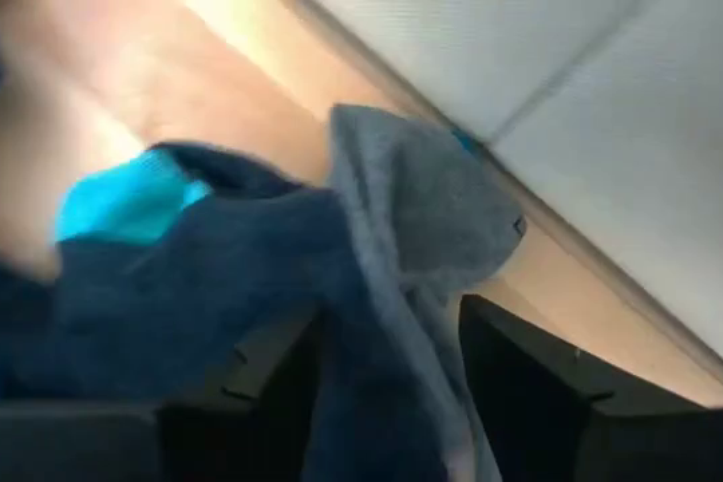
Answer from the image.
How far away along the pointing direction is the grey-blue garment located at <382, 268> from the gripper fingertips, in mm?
Roughly 13 mm
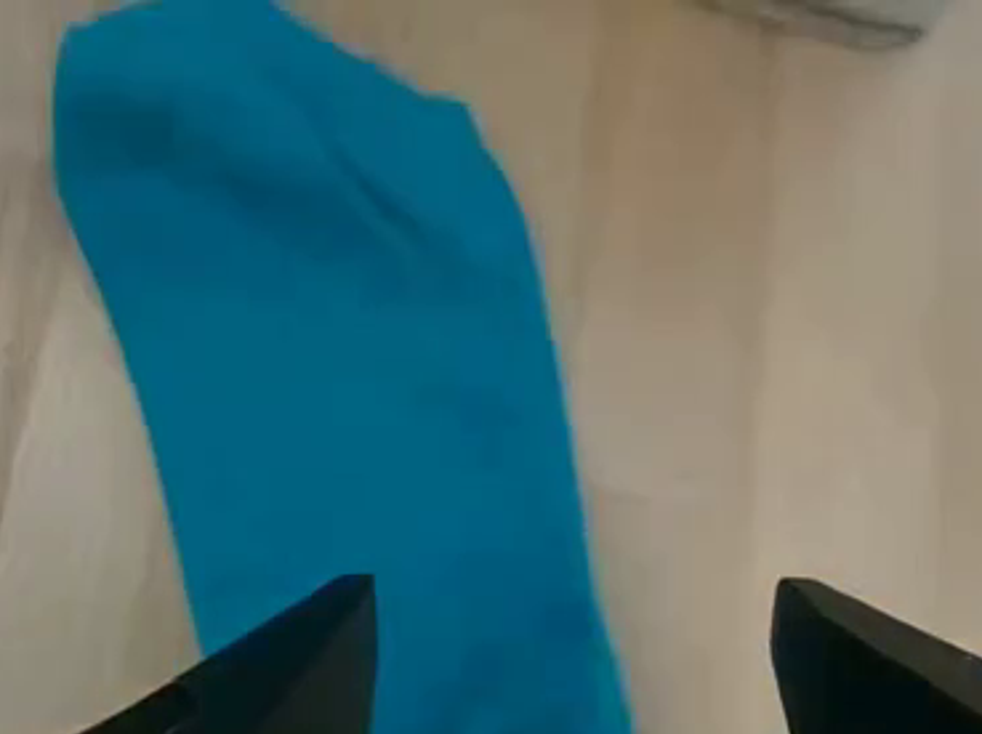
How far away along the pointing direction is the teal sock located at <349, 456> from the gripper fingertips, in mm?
Roughly 59 mm
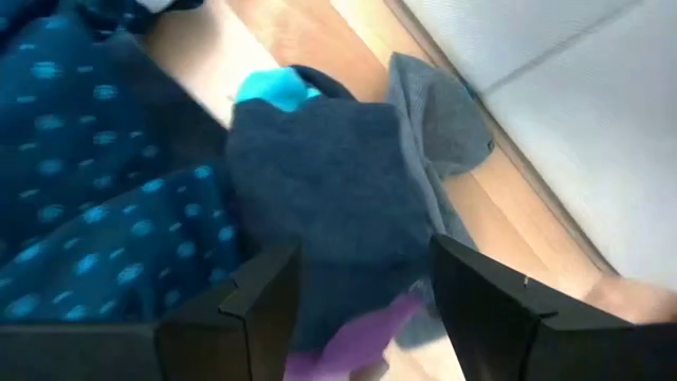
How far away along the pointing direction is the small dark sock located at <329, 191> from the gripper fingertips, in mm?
Roughly 37 mm
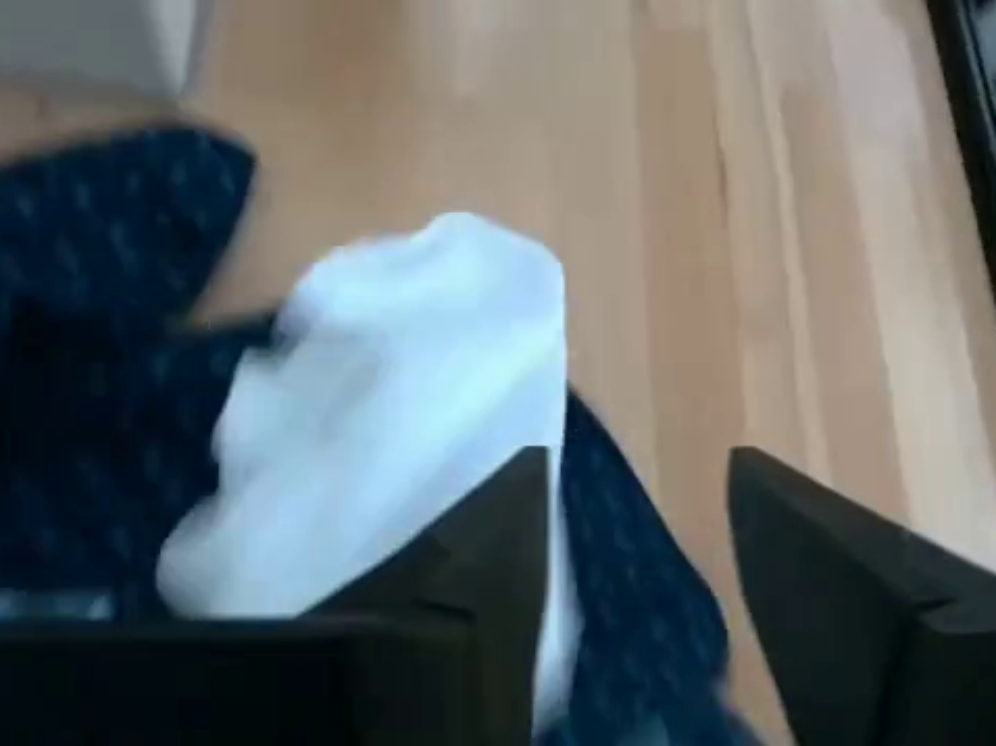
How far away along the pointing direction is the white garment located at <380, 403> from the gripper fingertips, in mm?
Roughly 75 mm
